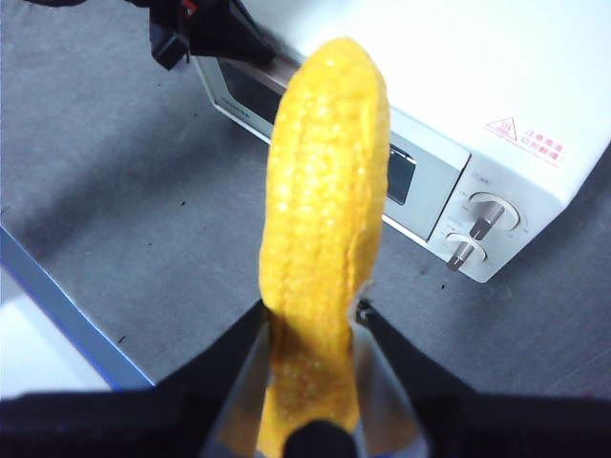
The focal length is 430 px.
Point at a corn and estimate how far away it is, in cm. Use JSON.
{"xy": [327, 161], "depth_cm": 10.6}
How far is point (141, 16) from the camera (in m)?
0.61
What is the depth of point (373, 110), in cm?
10.6
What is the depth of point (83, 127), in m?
0.54
